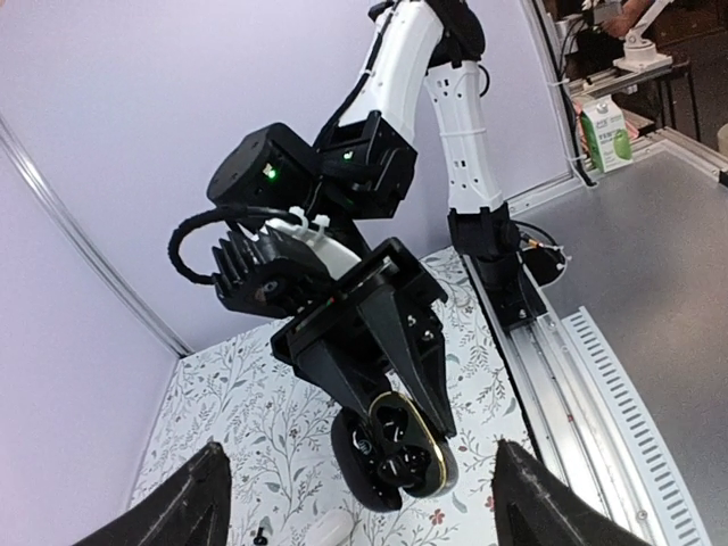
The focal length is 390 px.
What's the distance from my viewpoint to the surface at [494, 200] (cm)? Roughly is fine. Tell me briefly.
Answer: It's roughly 47 cm from the lens.
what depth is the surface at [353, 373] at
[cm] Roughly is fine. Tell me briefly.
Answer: 20 cm or so.
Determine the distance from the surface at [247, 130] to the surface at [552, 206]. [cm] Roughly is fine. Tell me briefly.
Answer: Around 57 cm, point to point.
